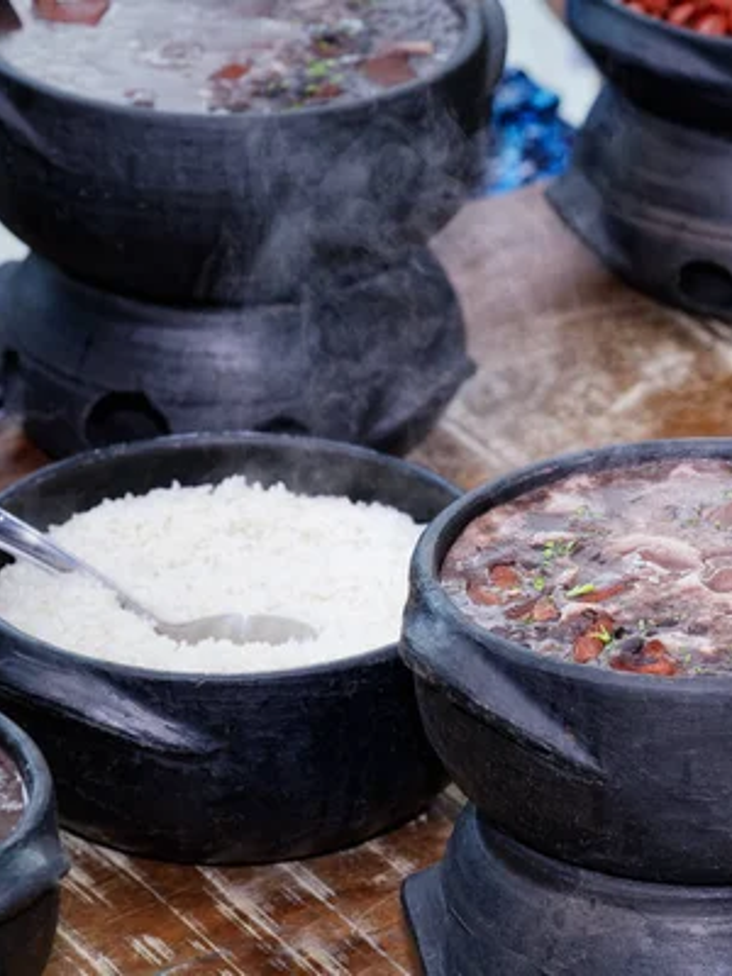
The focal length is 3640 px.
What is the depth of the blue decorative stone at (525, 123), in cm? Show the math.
Opposite edges: (512, 67), (499, 193)
True span ≈ 16.7 cm
Apparent span = √((512 - 499)² + (193 - 67)²) = 127 px
Distance from the camera = focal length · true span / apparent span = 3640 · 16.7 / 127 = 478.6 cm
